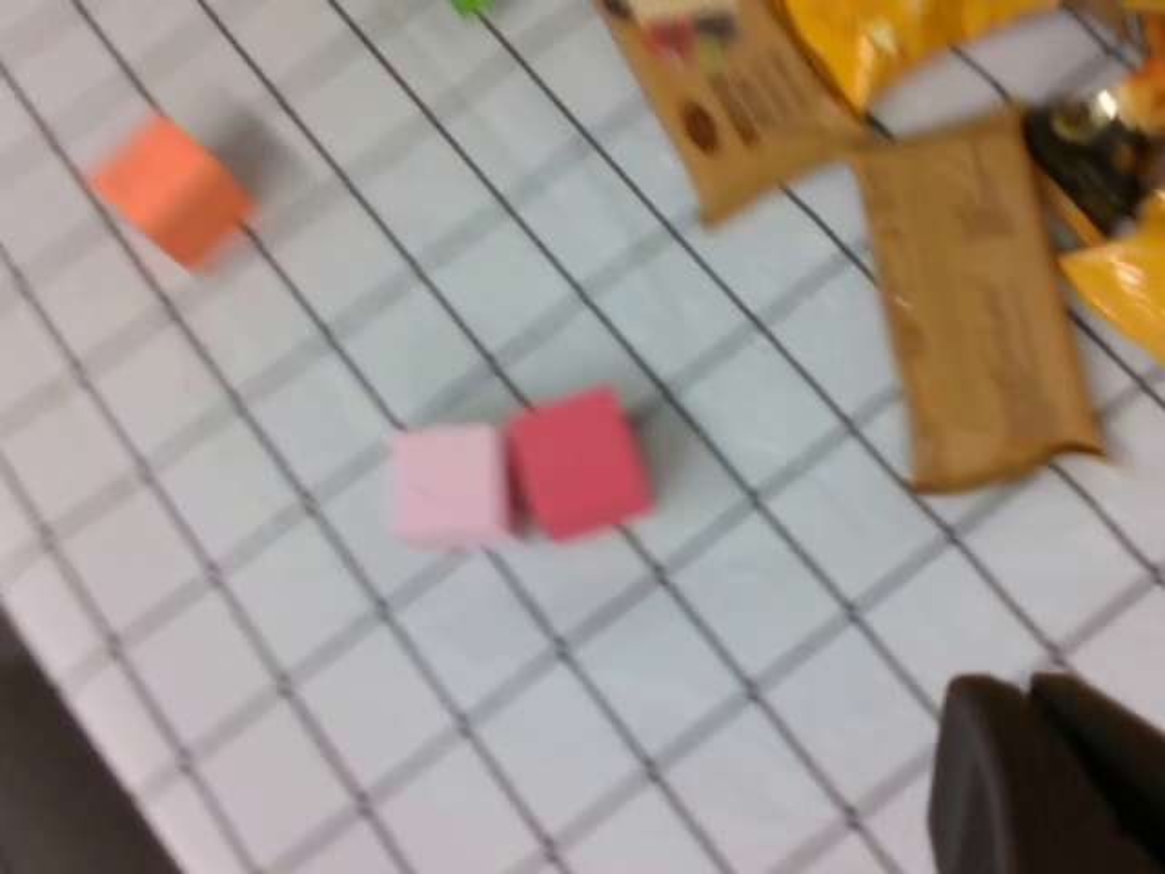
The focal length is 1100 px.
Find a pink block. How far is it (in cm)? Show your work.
Pixel: (445, 487)
Edge pixels: (445, 425), (453, 546)
Apparent size = sqrt((453 - 445)**2 + (546 - 425)**2) = 121 px
Real size ~ 4.0 cm
Depth = focal length * real size / apparent size = 1100 * 4.0 / 121 = 36.4 cm
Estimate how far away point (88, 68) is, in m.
0.438
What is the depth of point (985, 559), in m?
0.359
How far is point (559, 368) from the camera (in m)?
0.388
